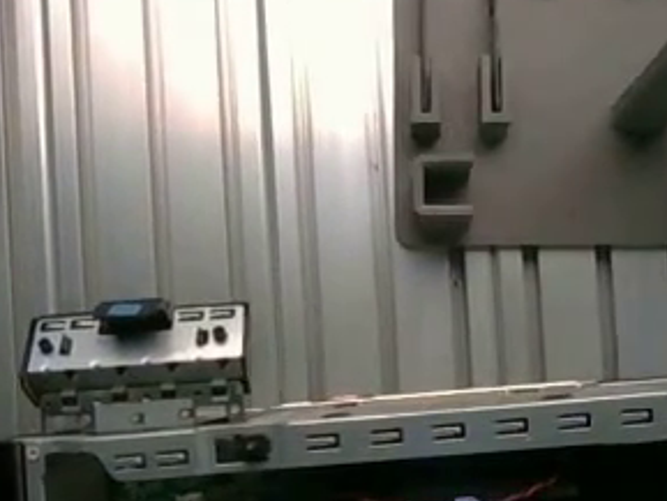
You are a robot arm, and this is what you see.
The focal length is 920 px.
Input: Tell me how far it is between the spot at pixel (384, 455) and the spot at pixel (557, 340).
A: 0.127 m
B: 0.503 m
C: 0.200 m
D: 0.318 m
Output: C: 0.200 m
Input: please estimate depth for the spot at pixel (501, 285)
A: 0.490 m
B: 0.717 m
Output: A: 0.490 m
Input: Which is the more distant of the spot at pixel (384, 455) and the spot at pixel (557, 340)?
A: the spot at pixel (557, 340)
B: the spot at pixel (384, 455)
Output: A: the spot at pixel (557, 340)
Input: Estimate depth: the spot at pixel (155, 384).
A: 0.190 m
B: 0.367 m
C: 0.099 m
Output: B: 0.367 m
